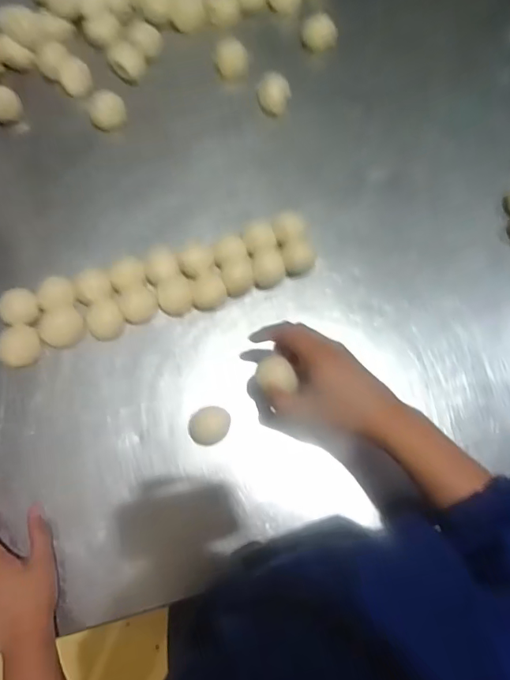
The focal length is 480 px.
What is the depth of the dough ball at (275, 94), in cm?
60.2
